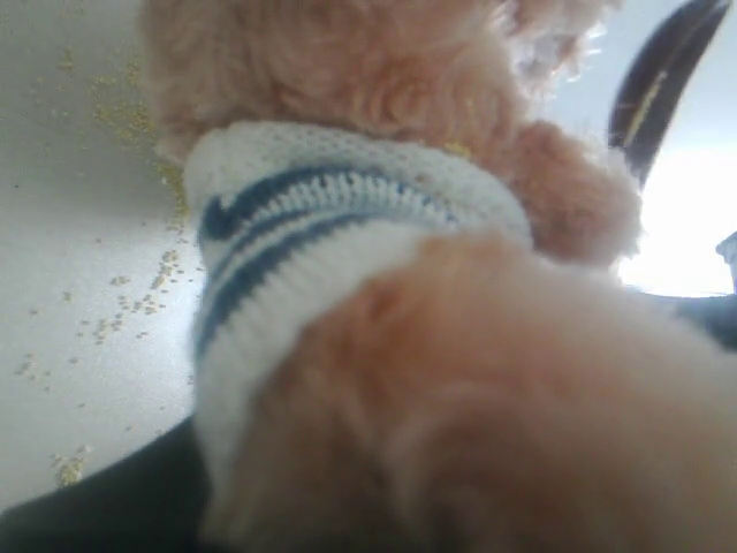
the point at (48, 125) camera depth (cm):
19.7
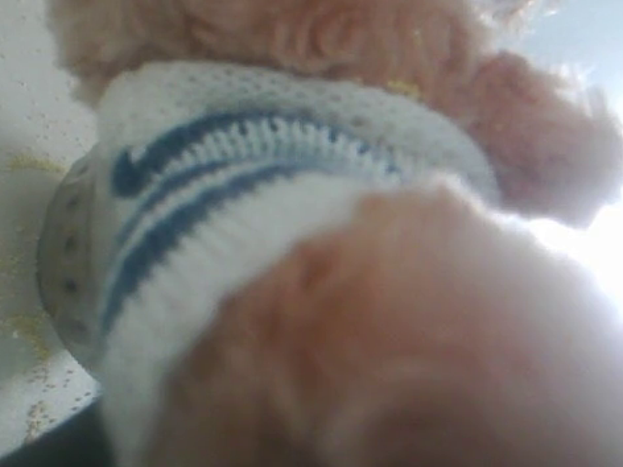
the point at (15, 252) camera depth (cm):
28.4
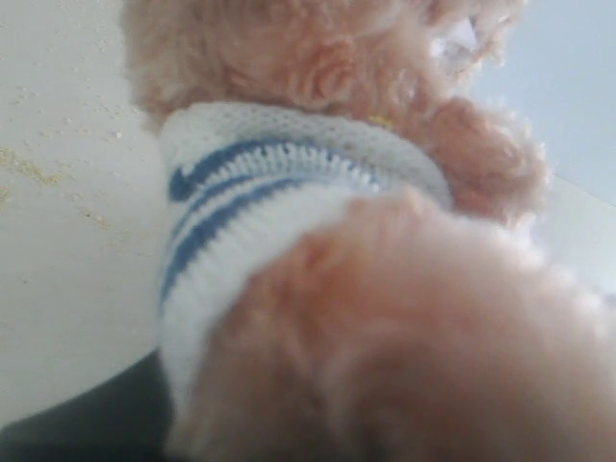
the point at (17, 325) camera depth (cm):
24.1
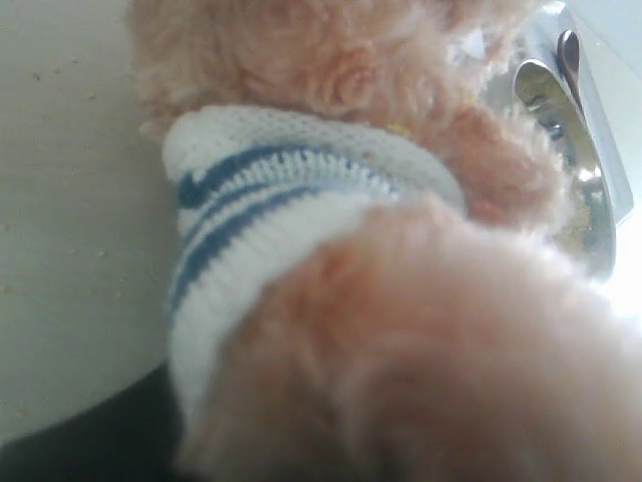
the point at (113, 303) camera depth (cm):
15.7
